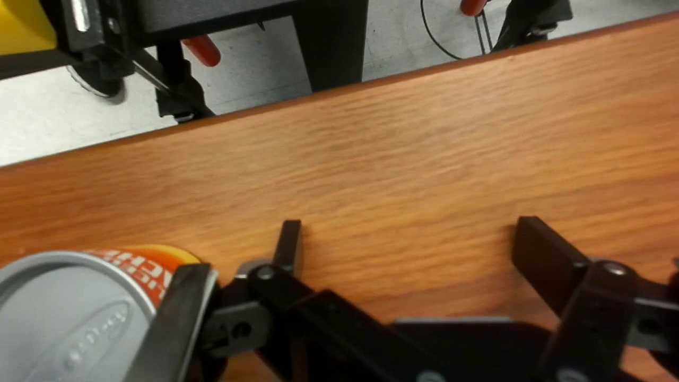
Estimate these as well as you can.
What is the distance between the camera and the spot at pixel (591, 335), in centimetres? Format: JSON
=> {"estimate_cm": 8.3}
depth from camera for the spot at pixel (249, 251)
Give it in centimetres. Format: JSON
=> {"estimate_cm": 16.5}
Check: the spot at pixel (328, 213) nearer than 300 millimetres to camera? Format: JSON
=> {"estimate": true}
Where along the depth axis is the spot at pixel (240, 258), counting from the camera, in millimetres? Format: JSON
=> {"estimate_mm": 165}
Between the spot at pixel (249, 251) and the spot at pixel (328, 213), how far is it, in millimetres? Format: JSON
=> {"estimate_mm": 37}
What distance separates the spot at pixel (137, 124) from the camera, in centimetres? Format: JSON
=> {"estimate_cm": 93.3}
